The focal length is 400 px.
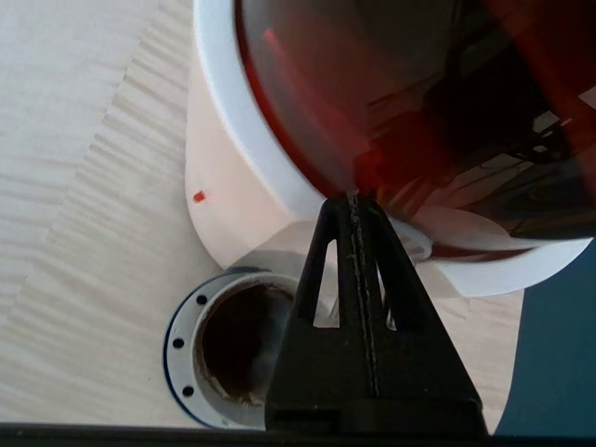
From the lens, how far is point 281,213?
0.430ft

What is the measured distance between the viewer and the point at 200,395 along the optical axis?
28.5 cm

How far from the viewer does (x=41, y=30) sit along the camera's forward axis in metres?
0.35

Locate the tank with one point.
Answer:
(472,112)

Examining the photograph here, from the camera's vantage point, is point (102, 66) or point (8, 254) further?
point (102, 66)

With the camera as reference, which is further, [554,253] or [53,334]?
[53,334]

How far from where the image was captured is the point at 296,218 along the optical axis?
0.13 metres

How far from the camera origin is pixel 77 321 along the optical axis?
1.041 feet

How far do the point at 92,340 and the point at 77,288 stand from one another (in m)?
0.04

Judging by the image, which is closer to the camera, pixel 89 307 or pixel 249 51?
pixel 249 51

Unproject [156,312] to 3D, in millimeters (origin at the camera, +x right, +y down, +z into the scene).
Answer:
(-116, 73, 334)

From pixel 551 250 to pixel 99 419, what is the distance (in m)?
0.33

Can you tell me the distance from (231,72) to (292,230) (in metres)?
0.06

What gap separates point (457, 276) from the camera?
0.14 m

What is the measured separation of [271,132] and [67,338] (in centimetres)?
27.6

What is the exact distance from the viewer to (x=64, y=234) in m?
0.33

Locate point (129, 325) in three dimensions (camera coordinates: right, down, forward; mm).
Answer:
(-136, 82, 327)

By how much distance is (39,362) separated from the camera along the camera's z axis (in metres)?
0.31
